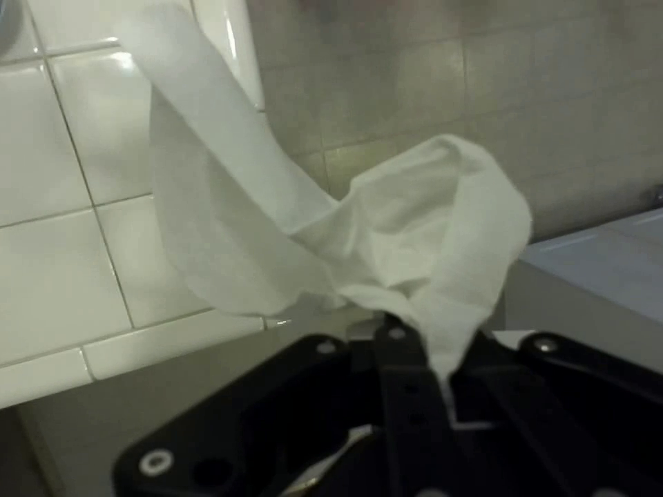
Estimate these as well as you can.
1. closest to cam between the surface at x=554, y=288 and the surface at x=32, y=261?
The surface at x=32, y=261.
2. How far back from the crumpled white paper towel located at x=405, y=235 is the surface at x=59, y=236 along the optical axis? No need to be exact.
0.24m.
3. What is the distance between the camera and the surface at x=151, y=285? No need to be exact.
0.43m.
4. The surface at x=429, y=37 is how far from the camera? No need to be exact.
1.41m.
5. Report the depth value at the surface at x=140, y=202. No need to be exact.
0.41m.
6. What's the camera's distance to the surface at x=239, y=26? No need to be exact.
0.40m.
